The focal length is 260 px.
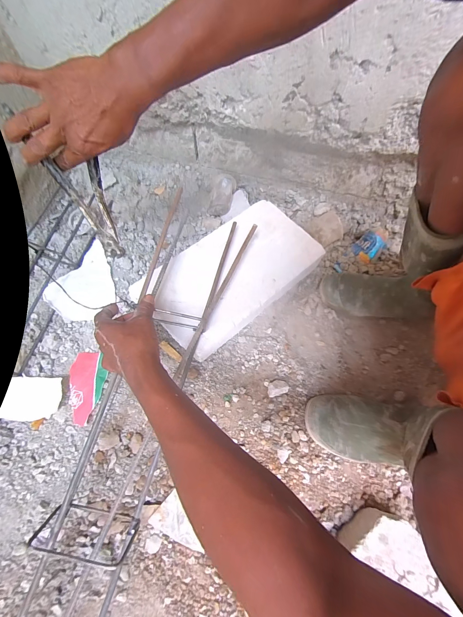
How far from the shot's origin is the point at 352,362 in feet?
1.75

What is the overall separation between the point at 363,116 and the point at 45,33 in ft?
1.97

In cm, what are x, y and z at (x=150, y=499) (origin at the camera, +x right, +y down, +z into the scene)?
(-13.9, 32.8, 44.2)

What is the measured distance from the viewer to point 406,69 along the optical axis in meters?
0.39

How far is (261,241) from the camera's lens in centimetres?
55.6

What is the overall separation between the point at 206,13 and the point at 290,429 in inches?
22.50

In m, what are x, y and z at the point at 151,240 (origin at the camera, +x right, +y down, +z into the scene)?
(-0.192, -0.164, 0.617)

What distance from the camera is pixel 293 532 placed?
0.16 metres

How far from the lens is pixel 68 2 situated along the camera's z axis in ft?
1.40

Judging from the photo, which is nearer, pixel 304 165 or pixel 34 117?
pixel 34 117

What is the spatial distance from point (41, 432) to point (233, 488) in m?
0.47

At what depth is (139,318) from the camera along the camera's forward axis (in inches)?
13.69

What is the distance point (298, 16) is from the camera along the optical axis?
0.25 m

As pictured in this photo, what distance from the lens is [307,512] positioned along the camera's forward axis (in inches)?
7.58

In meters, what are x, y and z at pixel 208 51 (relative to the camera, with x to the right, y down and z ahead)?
(-0.024, -0.264, 0.264)

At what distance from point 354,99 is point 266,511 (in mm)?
600

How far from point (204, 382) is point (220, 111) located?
55.5cm

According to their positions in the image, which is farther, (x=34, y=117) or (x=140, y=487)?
(x=140, y=487)

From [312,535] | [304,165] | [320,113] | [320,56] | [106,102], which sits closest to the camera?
[312,535]

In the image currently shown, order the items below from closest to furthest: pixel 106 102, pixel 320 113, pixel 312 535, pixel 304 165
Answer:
pixel 312 535
pixel 106 102
pixel 320 113
pixel 304 165

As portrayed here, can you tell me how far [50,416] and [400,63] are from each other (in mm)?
834

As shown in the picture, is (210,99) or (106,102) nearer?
(106,102)

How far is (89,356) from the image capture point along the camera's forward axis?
1.705 ft
